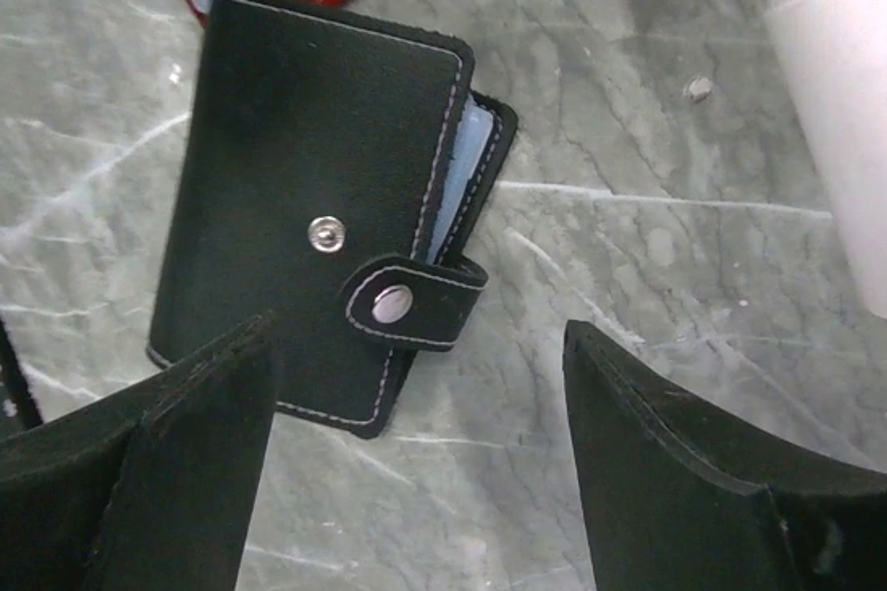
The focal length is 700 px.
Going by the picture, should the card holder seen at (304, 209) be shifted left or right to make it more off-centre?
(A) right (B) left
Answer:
(B)
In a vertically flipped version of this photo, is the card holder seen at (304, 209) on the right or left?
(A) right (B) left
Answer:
(B)
